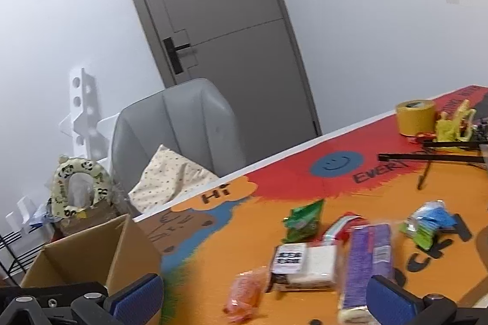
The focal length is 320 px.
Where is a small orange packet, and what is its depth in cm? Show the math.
Pixel: (245, 299)
Edges: (230, 289), (260, 299)
Span in the image = sqrt((260 - 230)^2 + (299 - 289)^2) = 32 px
Actual span: about 3.3 cm
Depth = focal length * actual span / span in the image = 320 * 3.3 / 32 = 33.0 cm
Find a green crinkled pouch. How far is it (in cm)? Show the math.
Pixel: (305, 219)
Edges: (283, 220), (319, 222)
Span in the image = sqrt((319 - 283)^2 + (222 - 220)^2) = 36 px
Actual span: about 4.3 cm
Depth = focal length * actual span / span in the image = 320 * 4.3 / 36 = 38.2 cm
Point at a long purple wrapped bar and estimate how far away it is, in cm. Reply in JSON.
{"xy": [365, 268], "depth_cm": 28.2}
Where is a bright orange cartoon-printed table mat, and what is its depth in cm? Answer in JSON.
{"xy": [446, 281], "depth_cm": 26.3}
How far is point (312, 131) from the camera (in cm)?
219.4
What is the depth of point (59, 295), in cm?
13.9
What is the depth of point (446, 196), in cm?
36.7
